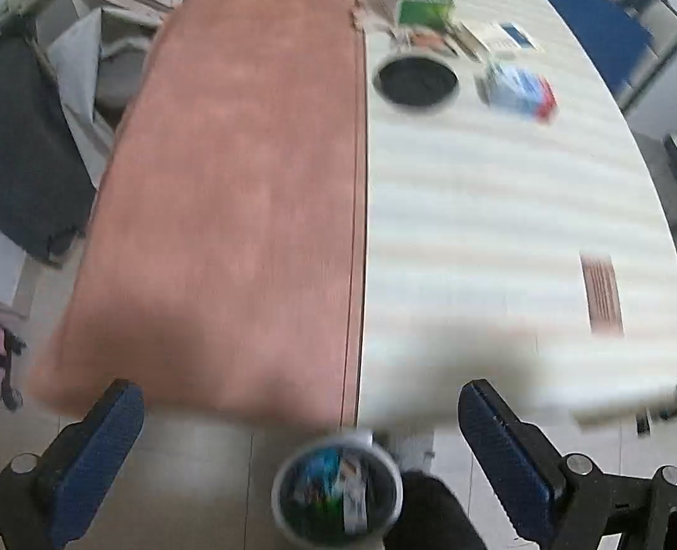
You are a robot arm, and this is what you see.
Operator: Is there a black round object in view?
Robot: Yes, a black round object is in view near the top.
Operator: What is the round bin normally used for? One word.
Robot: Rubbish
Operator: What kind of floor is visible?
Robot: The floor is covered in pale tiles.
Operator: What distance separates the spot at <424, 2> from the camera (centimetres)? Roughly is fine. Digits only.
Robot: 42
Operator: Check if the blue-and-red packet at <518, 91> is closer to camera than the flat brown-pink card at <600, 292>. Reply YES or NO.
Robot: NO.
